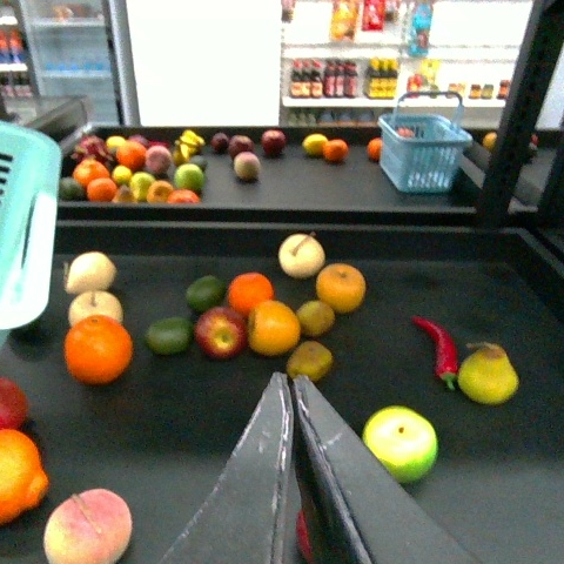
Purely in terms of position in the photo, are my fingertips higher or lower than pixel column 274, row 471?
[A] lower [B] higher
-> [B] higher
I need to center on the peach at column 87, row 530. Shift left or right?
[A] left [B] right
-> [A] left
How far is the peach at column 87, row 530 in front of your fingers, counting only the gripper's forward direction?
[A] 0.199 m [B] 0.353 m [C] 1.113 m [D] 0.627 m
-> [A] 0.199 m
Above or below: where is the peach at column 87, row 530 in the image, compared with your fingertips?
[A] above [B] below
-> [B] below
